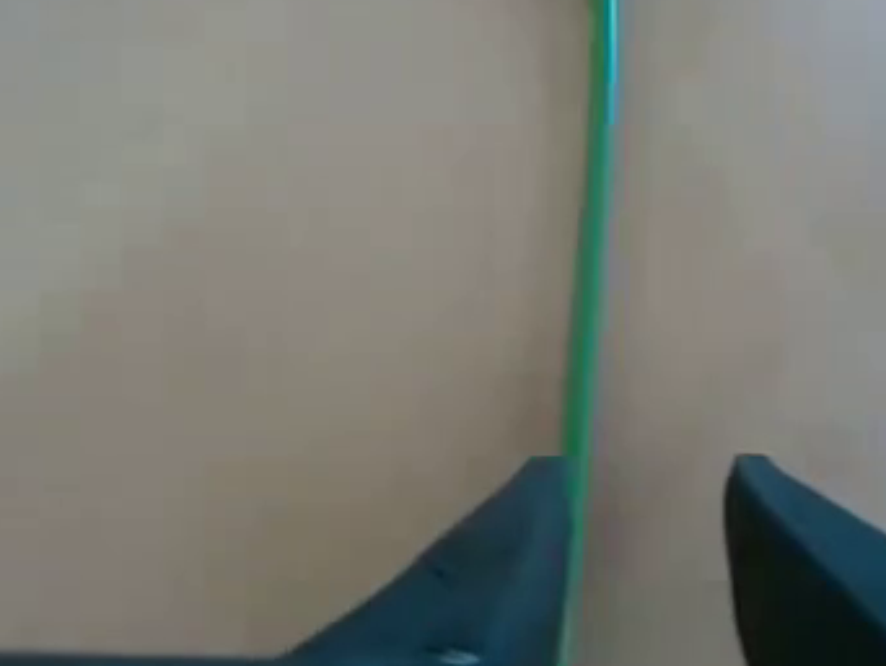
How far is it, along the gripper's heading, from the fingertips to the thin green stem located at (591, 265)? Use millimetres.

37 mm ahead.

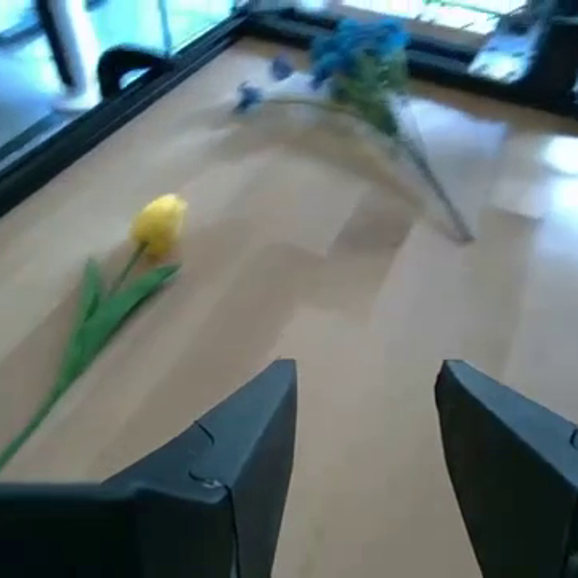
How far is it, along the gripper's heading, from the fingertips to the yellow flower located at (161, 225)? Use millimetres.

257 mm ahead.

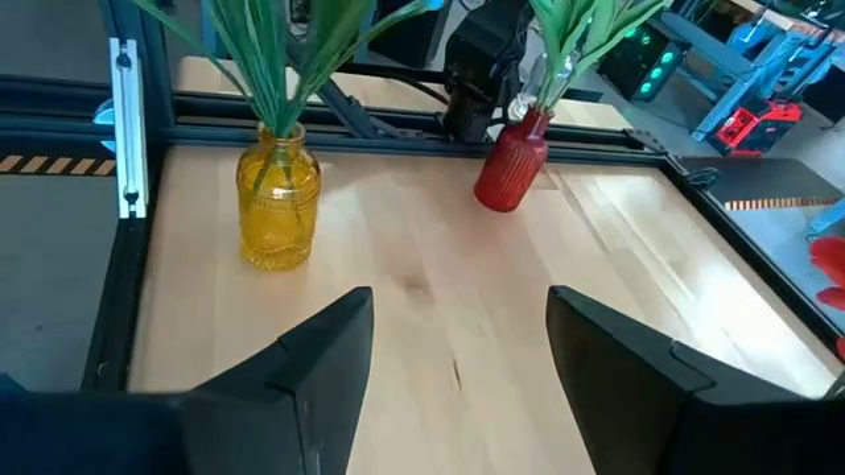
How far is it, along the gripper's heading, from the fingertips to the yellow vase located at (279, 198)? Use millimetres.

209 mm ahead.

